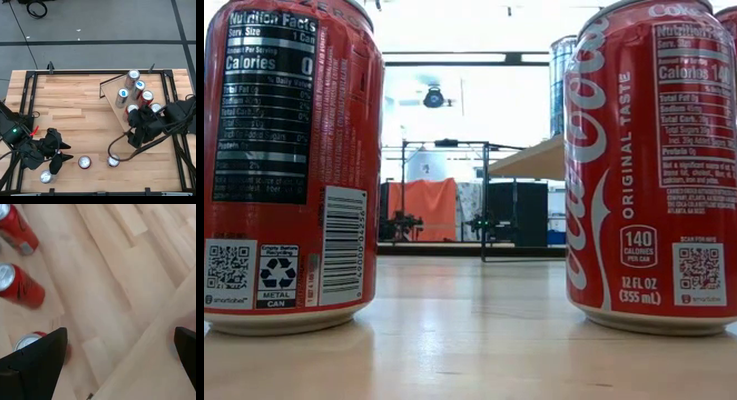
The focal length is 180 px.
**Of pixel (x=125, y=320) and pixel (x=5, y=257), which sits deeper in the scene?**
pixel (x=5, y=257)

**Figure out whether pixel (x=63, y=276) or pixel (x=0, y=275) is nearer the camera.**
pixel (x=0, y=275)

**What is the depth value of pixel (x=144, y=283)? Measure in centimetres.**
~40.3 centimeters

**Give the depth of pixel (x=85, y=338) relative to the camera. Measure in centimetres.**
~38.4 centimeters

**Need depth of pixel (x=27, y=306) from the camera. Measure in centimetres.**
~38.3 centimeters

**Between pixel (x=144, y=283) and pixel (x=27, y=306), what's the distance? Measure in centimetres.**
~26.5 centimeters

